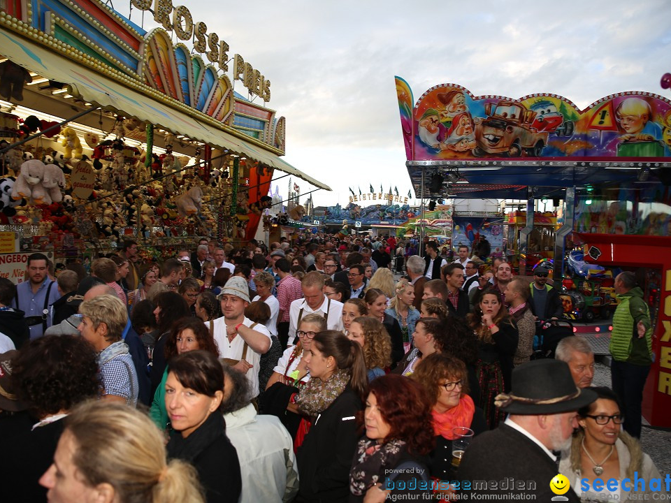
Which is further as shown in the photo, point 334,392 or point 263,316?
point 263,316

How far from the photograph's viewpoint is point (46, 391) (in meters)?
2.07

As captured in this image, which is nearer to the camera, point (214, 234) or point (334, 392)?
point (334, 392)

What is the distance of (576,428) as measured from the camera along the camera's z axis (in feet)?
8.86

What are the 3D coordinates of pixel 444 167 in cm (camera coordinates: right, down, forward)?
(232, -180, 1041)

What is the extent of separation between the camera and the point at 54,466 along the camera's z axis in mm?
1473

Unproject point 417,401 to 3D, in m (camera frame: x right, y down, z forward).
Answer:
(0.39, 0.71, 2.32)

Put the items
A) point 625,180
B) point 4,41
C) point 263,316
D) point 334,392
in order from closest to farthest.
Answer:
point 334,392 < point 263,316 < point 4,41 < point 625,180

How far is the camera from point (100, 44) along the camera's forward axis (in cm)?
806

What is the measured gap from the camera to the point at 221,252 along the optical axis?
8.47 metres

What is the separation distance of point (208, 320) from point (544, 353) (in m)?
3.28

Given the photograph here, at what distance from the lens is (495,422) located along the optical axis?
3.90m

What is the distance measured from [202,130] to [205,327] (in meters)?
6.81

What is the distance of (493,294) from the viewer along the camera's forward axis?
14.0ft

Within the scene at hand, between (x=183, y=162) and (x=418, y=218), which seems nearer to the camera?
(x=183, y=162)

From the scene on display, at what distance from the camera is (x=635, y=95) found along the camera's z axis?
9758mm

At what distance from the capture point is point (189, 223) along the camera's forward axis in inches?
518

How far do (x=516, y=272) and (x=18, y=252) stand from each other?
15445mm

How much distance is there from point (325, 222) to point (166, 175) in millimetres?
47857

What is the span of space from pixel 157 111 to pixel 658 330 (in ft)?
25.7

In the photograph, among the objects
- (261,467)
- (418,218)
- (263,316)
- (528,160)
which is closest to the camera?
(261,467)

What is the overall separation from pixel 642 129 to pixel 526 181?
13.3ft

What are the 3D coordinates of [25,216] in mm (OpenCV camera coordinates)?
(-4800, -547, 7536)
